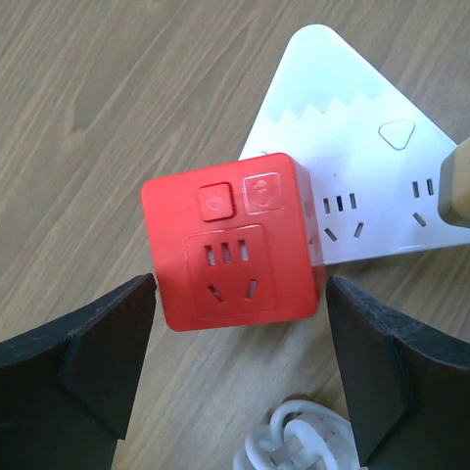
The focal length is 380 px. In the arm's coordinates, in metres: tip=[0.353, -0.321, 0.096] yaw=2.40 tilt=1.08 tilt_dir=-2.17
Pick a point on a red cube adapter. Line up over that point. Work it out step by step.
Red cube adapter: pixel (230, 242)
Spot straight below the gripper: (240, 282)
Error right in the picture: about 0.001 m
Error up in the picture: about 0.013 m
Picture right, in the arm's axes = (cos(yaw), sin(yaw)) = (cos(2.40), sin(2.40)) = (-0.737, 0.675)
Picture up, in the arm's axes = (-sin(yaw), cos(yaw)) = (-0.675, -0.737)
Move = error right * picture right + error up * picture up = 0.001 * (-0.737, 0.675) + 0.013 * (-0.675, -0.737) = (-0.010, -0.009) m
New position = tip + move = (0.353, -0.321) + (-0.010, -0.009) = (0.343, -0.330) m
Length of the move = sqrt((-0.010)^2 + (-0.009)^2) = 0.013 m
Lined up before the move (within 0.02 m)? 0.013 < 0.02, so yes
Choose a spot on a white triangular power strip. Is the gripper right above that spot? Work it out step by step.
White triangular power strip: pixel (360, 137)
Spot straight below the gripper: (240, 282)
Error right in the picture: about 0.050 m
Error up in the picture: about 0.069 m
Picture right, in the arm's axes = (cos(yaw), sin(yaw)) = (cos(2.40), sin(2.40)) = (-0.737, 0.675)
Picture up, in the arm's axes = (-sin(yaw), cos(yaw)) = (-0.675, -0.737)
Move = error right * picture right + error up * picture up = 0.050 * (-0.737, 0.675) + 0.069 * (-0.675, -0.737) = (-0.083, -0.017) m
New position = tip + move = (0.353, -0.321) + (-0.083, -0.017) = (0.270, -0.338) m
Length of the move = sqrt((-0.083)^2 + (-0.017)^2) = 0.085 m
Lined up (within 0.02 m)? 0.085 >= 0.02, so no
